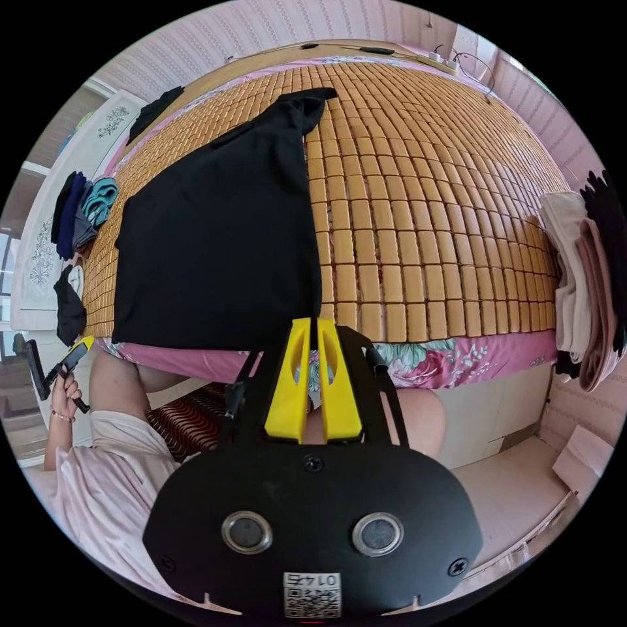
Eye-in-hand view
Prompt: What's the straight distance from the surface at 339,208 over to the surface at 447,347, in millimetres? No need to be exact. Reply in plain English.
Response: Taking depth into account, the surface at 339,208 and the surface at 447,347 are 216 mm apart.

Prompt: Judging from the image, how far is the surface at 293,294 from the surface at 383,232, in millimetres? No need to be exact. Reply in plain English.
Response: From the surface at 293,294 to the surface at 383,232 it is 132 mm.

Prompt: How far does the surface at 293,294 lie from the point of view of this shot, in millimetres? No need to be exact. Reply in plain English.
Response: The surface at 293,294 lies at roughly 210 mm from the camera.

Prompt: Please report the distance between the lens and the surface at 405,244. Measure in millimetres. No need to be exact. Reply in plain English.
Response: Looking through the camera, the surface at 405,244 is about 192 mm away.

Prompt: Camera distance of the surface at 266,213, in millimetres? No need to be exact. Reply in plain English.
Response: The distance from the camera to the surface at 266,213 is 217 mm.

Prompt: The surface at 383,232: more than 100 mm from the lens or not? Reply YES or NO.
Response: YES

Prompt: Is it the surface at 184,347 or the surface at 447,347 that's closer to the camera? Reply in plain English.
Response: The surface at 184,347 and the surface at 447,347 differ in depth, and the closer of them is the surface at 447,347.

